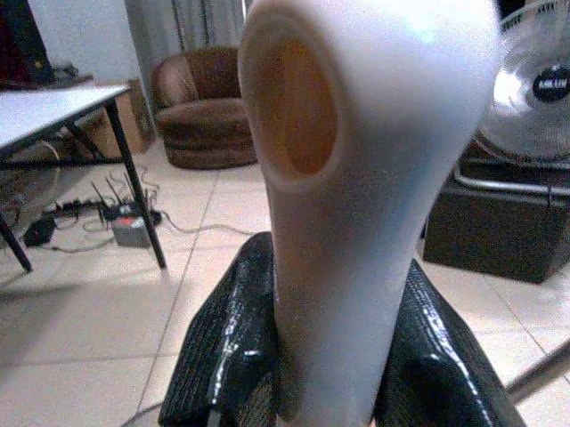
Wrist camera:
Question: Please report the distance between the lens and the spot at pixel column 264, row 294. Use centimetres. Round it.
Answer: Approx. 6cm

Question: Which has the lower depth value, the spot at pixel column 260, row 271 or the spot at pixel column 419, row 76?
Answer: The spot at pixel column 419, row 76

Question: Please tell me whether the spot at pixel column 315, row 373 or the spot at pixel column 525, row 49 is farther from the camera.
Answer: The spot at pixel column 525, row 49

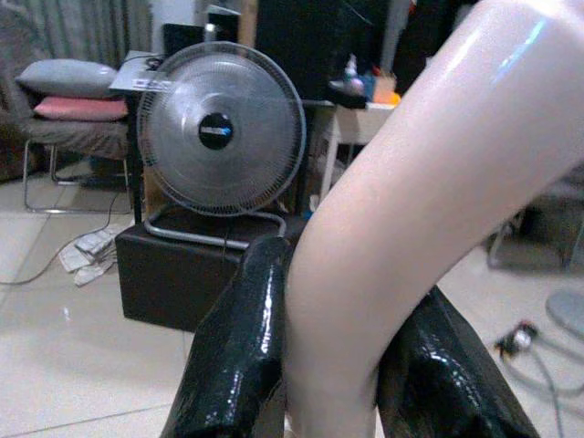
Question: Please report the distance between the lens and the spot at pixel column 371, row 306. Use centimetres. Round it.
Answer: Approx. 6cm

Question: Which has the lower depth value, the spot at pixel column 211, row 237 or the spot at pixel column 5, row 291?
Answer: The spot at pixel column 211, row 237

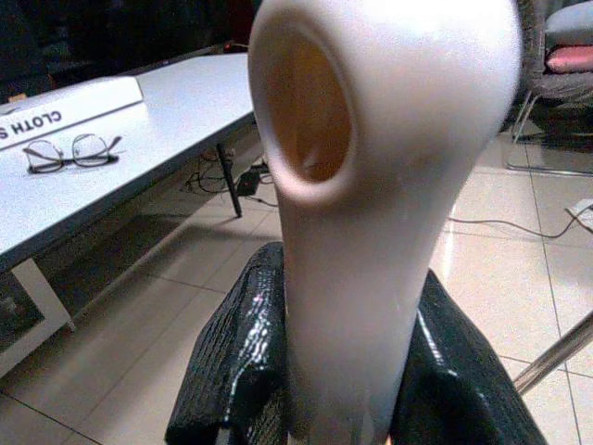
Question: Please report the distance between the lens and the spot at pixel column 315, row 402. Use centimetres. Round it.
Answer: Approx. 6cm

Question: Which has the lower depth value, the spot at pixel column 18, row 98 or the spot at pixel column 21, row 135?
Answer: The spot at pixel column 21, row 135

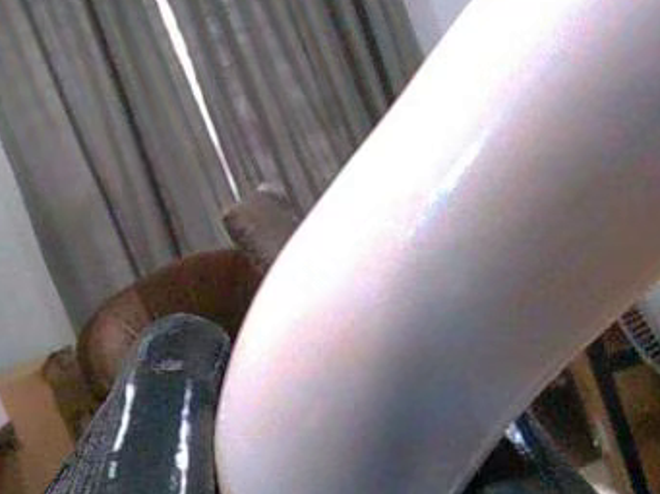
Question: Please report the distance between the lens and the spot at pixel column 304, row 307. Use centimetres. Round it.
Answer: Approx. 6cm

